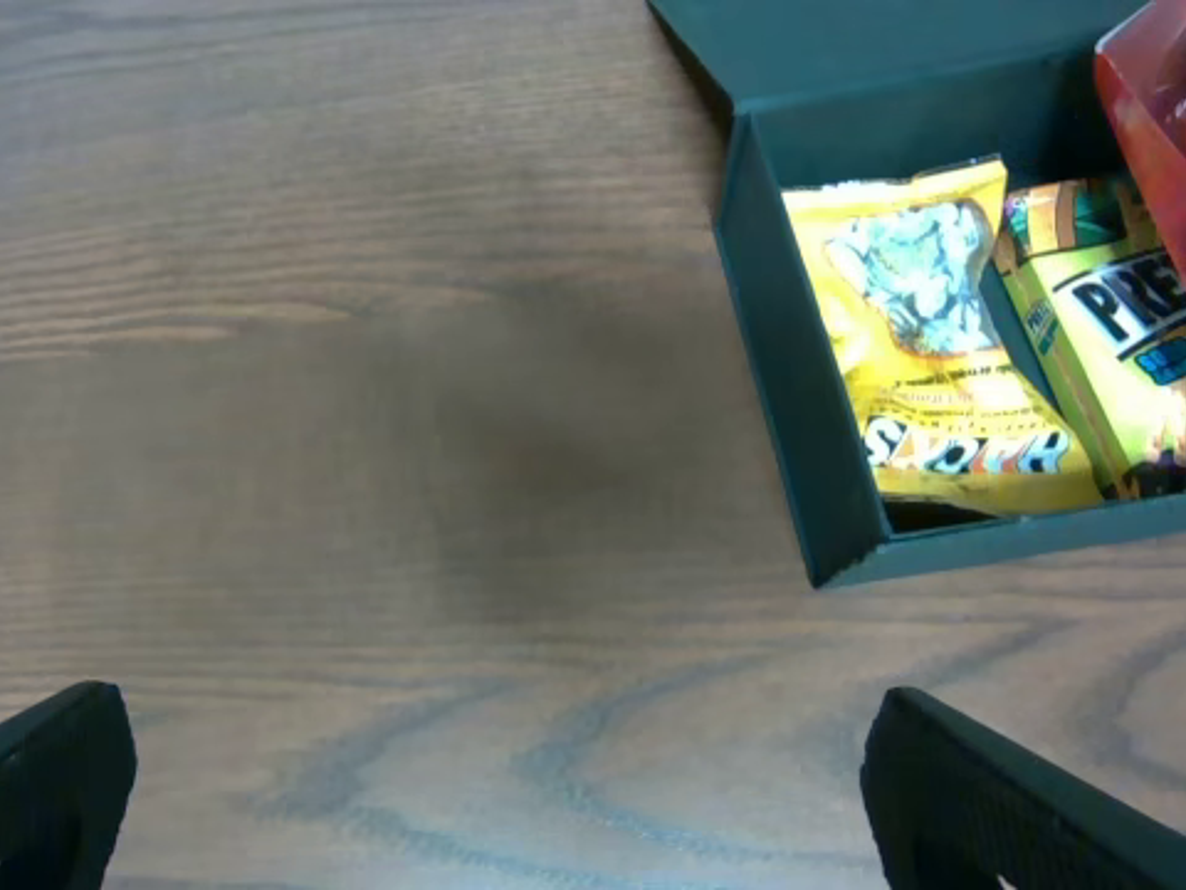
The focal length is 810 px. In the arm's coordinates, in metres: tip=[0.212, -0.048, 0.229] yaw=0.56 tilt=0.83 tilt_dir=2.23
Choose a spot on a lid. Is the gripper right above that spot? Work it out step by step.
Lid: at (784, 50)
Where the gripper would land: (554, 749)
Error right in the picture ≈ 0.109 m
Error up in the picture ≈ 0.282 m
Picture right, in the arm's axes = (cos(yaw), sin(yaw)) = (cos(0.56), sin(0.56)) = (0.847, 0.531)
Picture up, in the arm's axes = (-sin(yaw), cos(yaw)) = (-0.531, 0.847)
Move = error right × picture right + error up × picture up = 0.109 × (0.847, 0.531) + 0.282 × (-0.531, 0.847) = (-0.057, 0.297) m
Goal = tip + move = (0.212, -0.048) + (-0.057, 0.297) = (0.155, 0.249) m
Length of the move = √((-0.057)² + 0.297²) = 0.302 m
Lined up (within 0.02 m)? 0.302 ≥ 0.02, so no
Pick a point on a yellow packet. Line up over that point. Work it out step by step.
Yellow packet: at (974, 448)
Where the gripper would land: (554, 749)
Error right in the picture ≈ 0.163 m
Error up in the picture ≈ 0.106 m
Picture right, in the arm's axes = (cos(yaw), sin(yaw)) = (cos(0.56), sin(0.56)) = (0.847, 0.531)
Picture up, in the arm's axes = (-sin(yaw), cos(yaw)) = (-0.531, 0.847)
Move = error right × picture right + error up × picture up = 0.163 × (0.847, 0.531) + 0.106 × (-0.531, 0.847) = (0.082, 0.176) m
Goal = tip + move = (0.212, -0.048) + (0.082, 0.176) = (0.294, 0.128) m
Length of the move = √(0.082² + 0.176²) = 0.194 m
Lined up before the move (within 0.02 m)? 0.194 ≥ 0.02, so no
